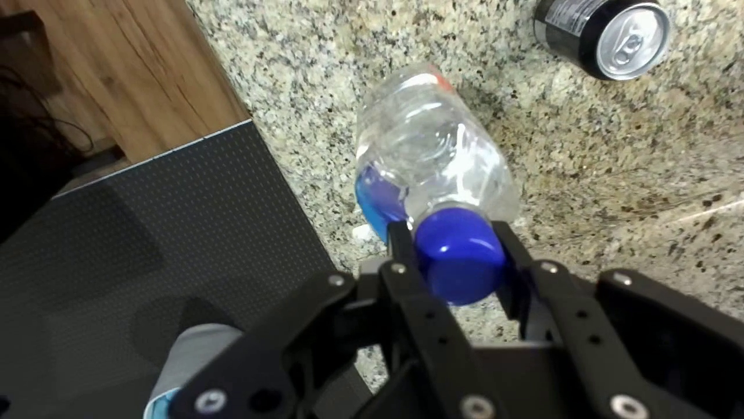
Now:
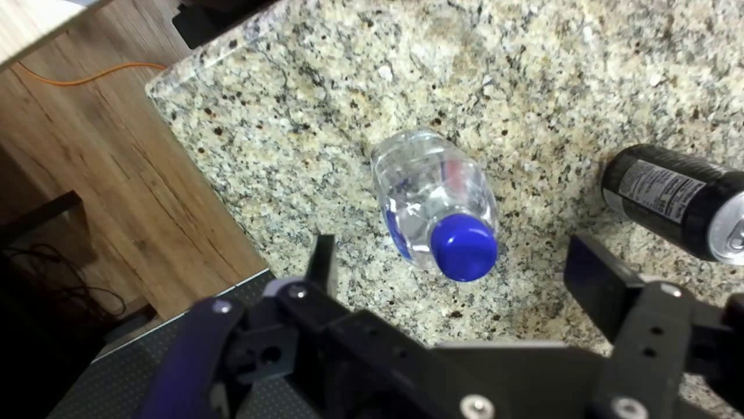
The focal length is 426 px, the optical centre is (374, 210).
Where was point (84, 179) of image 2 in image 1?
[46, 1]
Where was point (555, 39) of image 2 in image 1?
out of view
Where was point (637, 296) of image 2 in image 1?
on the gripper
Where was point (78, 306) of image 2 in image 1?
[44, 137]
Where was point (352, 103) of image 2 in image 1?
out of view
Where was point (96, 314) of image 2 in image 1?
[63, 147]
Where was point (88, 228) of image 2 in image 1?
[51, 56]
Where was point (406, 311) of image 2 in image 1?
[343, 121]
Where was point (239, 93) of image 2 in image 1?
out of view
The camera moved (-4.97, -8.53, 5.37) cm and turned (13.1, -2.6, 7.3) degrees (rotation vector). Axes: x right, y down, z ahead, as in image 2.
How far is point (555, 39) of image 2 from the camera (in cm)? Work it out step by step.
In image 1: out of view, so can't triangulate
Depth by eye ≈ 34.5 cm
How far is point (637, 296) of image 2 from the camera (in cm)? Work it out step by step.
In image 1: it moves with the camera, so can't triangulate
Depth by eye ≈ 12.1 cm
